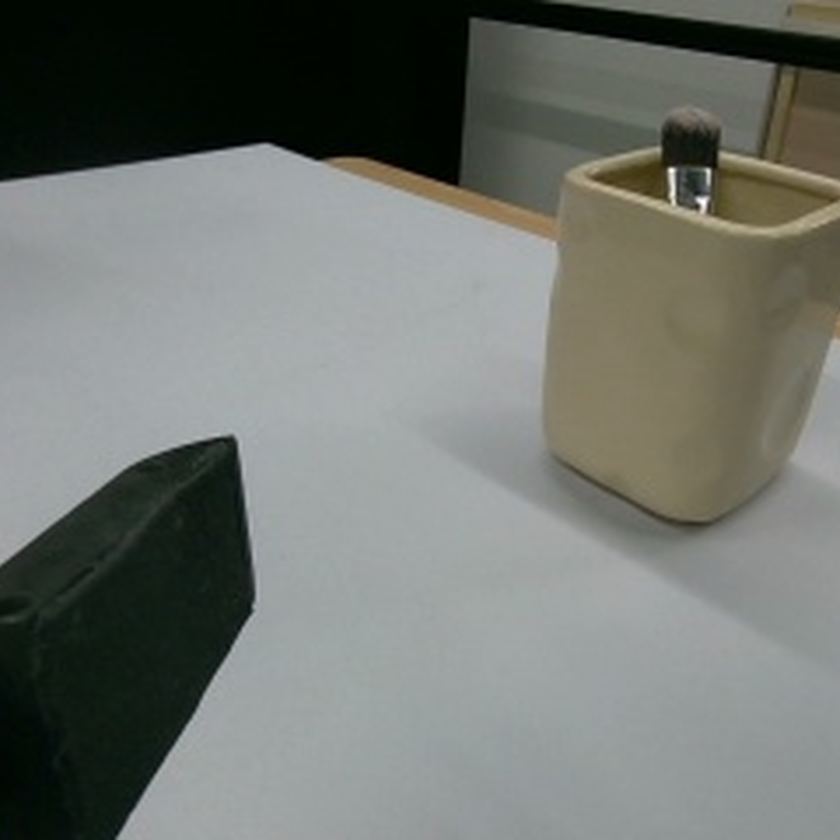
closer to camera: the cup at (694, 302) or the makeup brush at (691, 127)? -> The cup is nearer.
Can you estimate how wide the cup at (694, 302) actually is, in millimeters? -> Around 93 millimeters, I'd say.
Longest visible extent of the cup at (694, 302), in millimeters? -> Around 130 millimeters long.
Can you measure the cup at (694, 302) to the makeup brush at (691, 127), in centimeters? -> The distance is about 9.0 centimeters.
